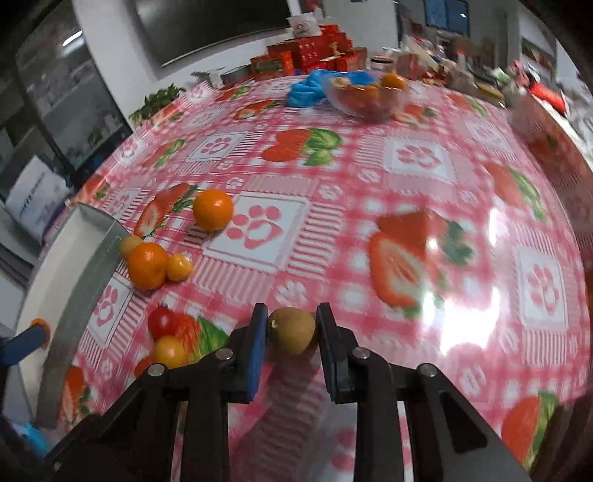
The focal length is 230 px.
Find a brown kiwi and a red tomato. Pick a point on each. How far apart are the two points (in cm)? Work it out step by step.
Brown kiwi: pixel (292, 334), depth ≈ 10.1 cm
Red tomato: pixel (163, 321), depth ≈ 12.9 cm
Offset across the image ≈ 8.5 cm
Depth offset = 12.9 - 10.1 = 2.8 cm
Total distance = √(offset across the image² + depth offset²) = √(8.5² + 2.8²) = 8.9 cm
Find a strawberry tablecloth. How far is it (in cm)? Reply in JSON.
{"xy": [408, 167], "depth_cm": 18.5}
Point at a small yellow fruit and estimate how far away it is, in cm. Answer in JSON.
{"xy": [171, 350], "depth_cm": 11.5}
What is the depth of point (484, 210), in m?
0.143
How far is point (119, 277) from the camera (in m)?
0.185
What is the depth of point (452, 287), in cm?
11.9
